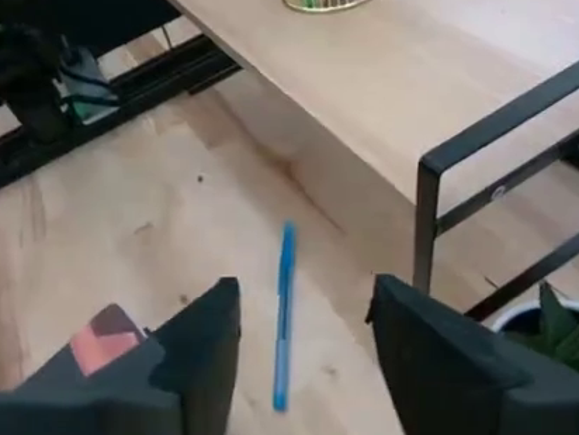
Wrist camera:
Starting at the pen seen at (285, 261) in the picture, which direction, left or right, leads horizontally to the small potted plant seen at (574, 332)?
Right.
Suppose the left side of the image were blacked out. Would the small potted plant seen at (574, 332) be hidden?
No.
